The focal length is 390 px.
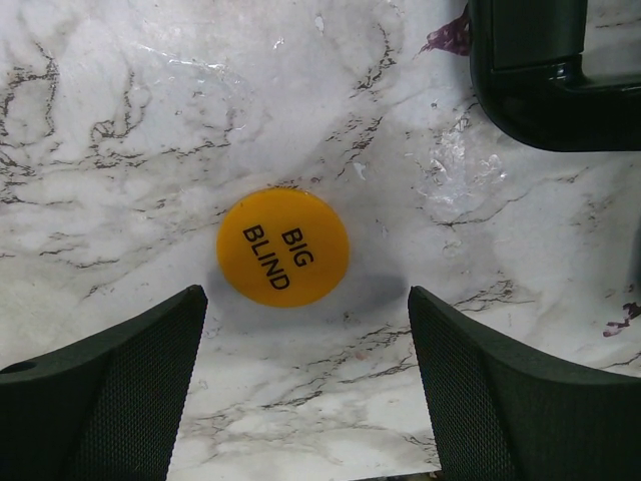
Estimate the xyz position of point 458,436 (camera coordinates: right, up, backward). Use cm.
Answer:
(3.3, -4.7, -9.6)

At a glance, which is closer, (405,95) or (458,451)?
(458,451)

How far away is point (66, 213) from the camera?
0.141 meters

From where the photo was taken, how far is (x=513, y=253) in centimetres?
14.9

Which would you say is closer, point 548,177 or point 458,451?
point 458,451

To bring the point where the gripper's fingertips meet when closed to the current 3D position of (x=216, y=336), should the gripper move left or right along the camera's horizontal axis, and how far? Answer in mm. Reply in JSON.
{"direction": "left", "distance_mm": 39}

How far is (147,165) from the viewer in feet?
0.437

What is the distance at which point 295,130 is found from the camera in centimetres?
12.8

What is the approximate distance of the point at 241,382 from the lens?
0.591ft

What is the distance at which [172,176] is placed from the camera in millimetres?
135

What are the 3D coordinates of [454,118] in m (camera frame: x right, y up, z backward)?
(0.042, 0.041, -0.127)

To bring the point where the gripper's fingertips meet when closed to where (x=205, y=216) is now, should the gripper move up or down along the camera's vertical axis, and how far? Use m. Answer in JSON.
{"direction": "up", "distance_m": 0.029}

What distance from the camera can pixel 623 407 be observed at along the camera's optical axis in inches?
1.82

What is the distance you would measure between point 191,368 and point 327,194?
0.076 metres

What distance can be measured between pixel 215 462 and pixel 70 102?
0.183 metres

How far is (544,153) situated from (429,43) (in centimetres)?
5.4

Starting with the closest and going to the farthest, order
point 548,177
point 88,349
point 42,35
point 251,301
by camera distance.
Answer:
point 88,349 < point 42,35 < point 548,177 < point 251,301

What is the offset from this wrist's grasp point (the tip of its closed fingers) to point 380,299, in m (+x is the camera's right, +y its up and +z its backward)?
(0.029, -0.003, -0.010)

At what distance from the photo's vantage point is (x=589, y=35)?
0.116m

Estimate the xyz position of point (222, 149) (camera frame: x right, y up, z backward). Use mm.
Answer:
(-34, 32, -131)

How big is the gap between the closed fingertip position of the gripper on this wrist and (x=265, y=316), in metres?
0.024

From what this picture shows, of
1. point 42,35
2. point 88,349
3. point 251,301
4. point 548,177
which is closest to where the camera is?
point 88,349

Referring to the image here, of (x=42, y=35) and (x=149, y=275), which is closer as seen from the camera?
(x=42, y=35)

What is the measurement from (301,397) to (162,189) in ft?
0.370

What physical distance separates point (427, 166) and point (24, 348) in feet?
0.607

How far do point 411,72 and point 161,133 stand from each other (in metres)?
0.082

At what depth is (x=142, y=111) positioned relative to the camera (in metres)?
0.125
